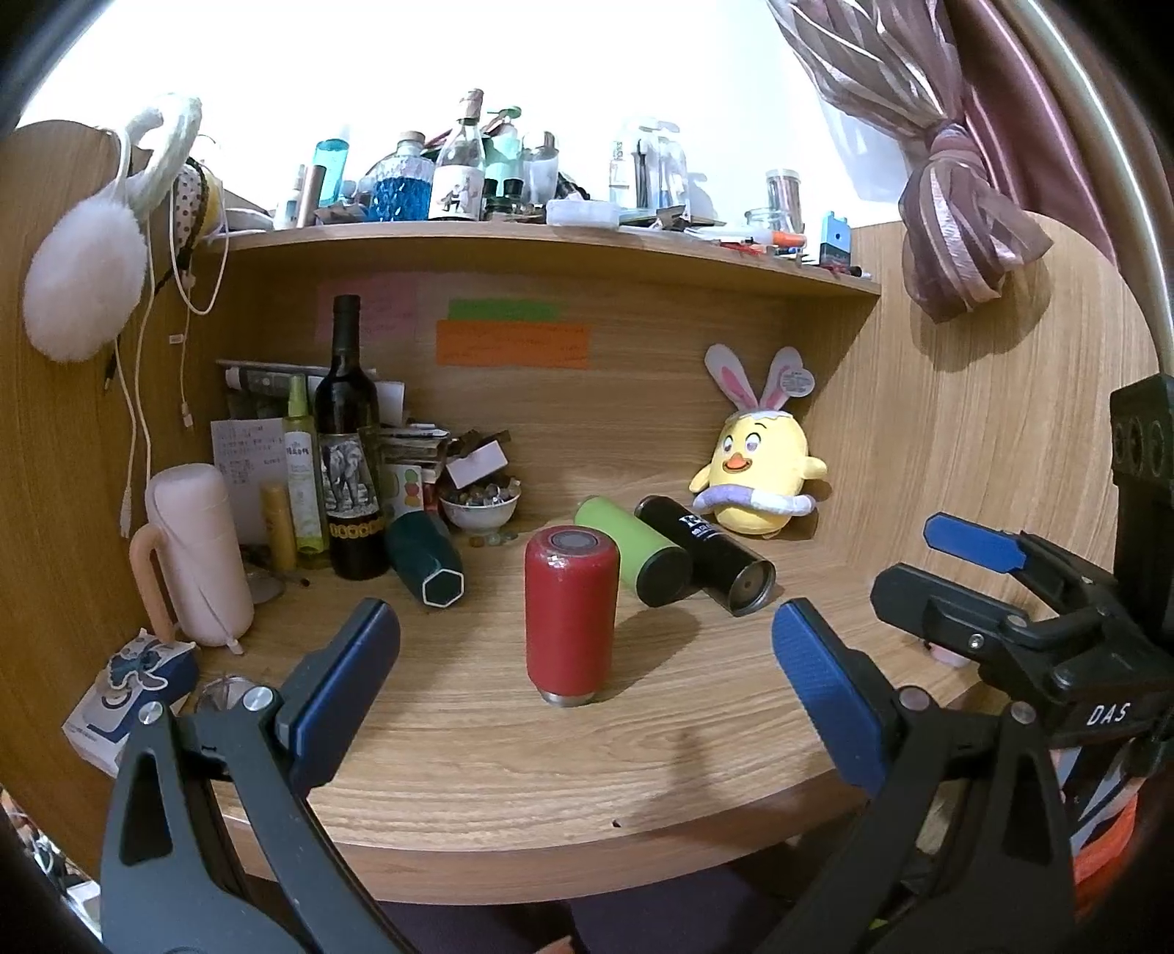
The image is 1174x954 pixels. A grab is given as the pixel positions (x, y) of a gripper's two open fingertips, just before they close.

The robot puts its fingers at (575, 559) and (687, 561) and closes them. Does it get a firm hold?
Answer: No

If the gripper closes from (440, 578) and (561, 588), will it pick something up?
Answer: No

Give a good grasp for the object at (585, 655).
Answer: [[511, 580], [632, 586]]

